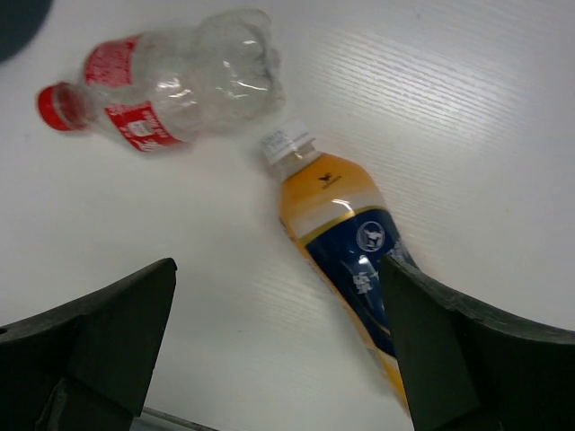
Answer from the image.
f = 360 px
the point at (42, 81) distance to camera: 250 mm
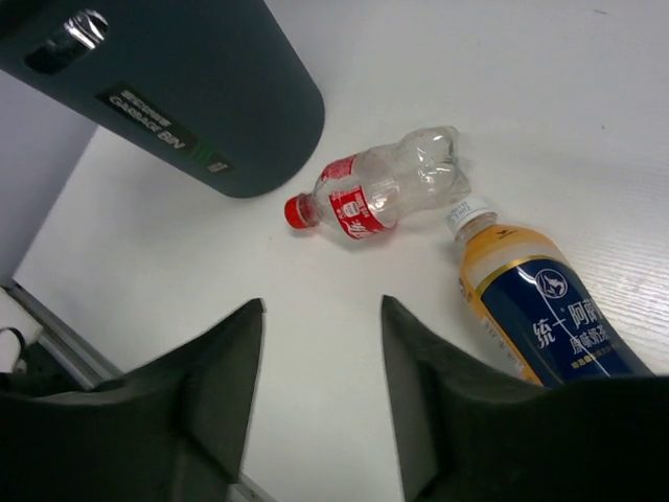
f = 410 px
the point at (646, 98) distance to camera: 292 mm
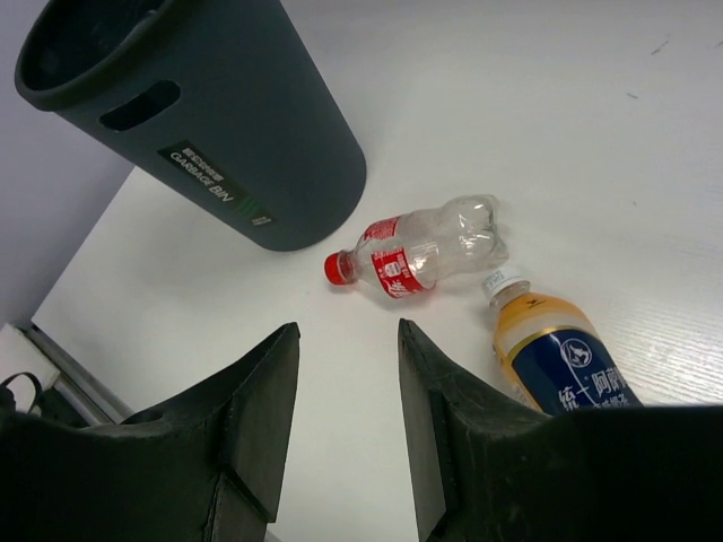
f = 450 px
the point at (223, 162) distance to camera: 337 mm
